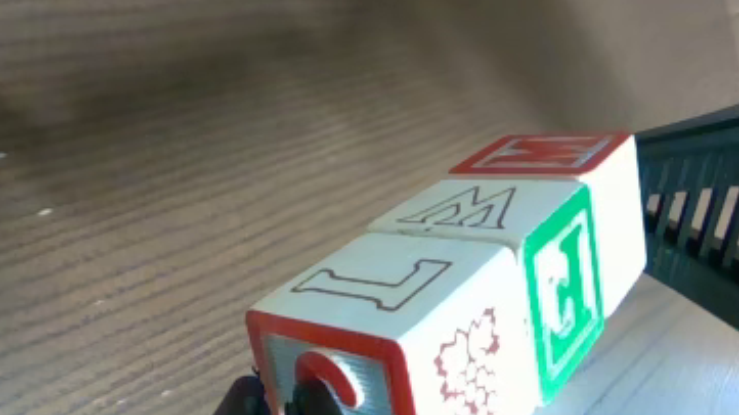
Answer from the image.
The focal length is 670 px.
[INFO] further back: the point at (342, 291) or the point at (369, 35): the point at (369, 35)
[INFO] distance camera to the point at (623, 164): 140 mm
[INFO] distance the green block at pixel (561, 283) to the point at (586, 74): 343 mm
